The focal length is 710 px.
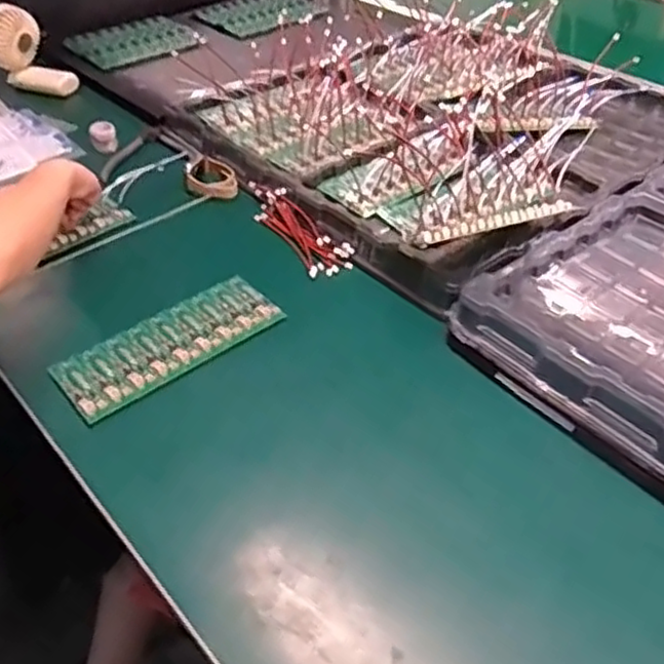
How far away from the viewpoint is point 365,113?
87.6cm

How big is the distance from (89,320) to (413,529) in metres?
0.43

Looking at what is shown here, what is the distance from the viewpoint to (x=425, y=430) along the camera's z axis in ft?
1.86

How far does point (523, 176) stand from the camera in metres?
0.71

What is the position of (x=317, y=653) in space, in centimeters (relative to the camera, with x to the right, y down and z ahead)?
(-0.8, 19.4, 44.0)

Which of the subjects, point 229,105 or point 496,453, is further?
point 229,105

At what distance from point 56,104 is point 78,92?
4.1 centimetres

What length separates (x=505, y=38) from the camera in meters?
1.00

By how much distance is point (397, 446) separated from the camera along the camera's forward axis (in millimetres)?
558

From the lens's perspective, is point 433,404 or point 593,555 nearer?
point 593,555

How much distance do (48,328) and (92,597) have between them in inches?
16.01

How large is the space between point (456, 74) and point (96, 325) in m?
0.60

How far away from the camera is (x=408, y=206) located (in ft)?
2.62

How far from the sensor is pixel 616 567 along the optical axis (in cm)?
47.1

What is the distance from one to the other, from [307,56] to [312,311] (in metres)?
0.44

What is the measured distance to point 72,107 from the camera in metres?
1.08

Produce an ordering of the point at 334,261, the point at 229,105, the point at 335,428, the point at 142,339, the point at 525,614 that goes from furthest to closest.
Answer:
the point at 229,105
the point at 334,261
the point at 142,339
the point at 335,428
the point at 525,614

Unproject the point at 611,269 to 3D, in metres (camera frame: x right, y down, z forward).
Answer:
(0.267, -0.060, 0.661)

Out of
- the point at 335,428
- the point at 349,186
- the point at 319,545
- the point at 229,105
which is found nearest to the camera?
the point at 319,545

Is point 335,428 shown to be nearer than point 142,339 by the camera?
Yes

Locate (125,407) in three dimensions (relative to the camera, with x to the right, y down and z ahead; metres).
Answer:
(-0.168, 0.061, 0.589)

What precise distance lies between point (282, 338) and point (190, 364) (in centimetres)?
8.5

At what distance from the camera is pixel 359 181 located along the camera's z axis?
31.45 inches
